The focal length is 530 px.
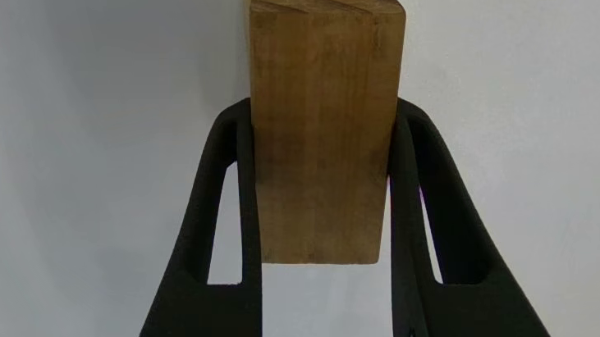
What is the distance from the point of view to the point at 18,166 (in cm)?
17.5

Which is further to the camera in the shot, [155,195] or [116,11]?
[155,195]

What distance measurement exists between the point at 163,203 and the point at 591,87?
169 millimetres

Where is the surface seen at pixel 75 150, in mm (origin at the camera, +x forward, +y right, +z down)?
(176, -77, -6)

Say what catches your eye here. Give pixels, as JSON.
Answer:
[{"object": "rectangular block", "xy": [327, 56]}]

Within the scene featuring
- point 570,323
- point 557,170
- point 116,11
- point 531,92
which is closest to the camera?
point 116,11

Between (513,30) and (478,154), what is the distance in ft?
0.161

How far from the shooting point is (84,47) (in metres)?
0.160

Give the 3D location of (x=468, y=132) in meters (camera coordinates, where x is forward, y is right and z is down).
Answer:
(0.207, 0.064, -0.014)

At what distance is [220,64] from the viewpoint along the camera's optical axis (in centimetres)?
17.1

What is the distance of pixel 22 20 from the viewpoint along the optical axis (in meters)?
0.152

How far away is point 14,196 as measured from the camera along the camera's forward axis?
18.0cm

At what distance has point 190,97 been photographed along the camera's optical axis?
0.573 feet

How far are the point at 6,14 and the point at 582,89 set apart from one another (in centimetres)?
20.5

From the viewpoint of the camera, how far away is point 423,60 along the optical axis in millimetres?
188

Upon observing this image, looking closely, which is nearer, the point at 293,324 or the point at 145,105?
the point at 145,105

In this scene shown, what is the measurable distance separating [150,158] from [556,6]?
15.3 centimetres

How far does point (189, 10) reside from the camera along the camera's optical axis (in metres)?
0.161
